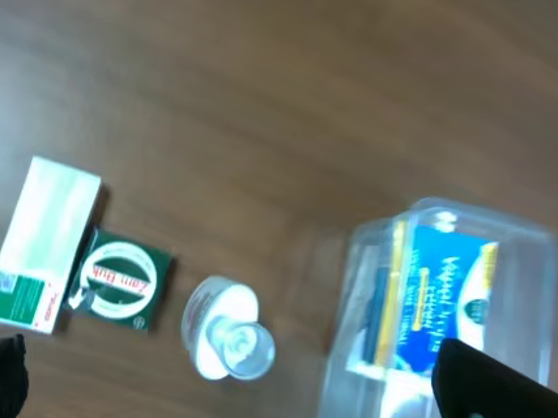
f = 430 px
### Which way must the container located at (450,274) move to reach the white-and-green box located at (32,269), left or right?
left

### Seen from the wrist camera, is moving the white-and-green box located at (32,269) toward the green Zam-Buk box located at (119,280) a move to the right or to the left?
right

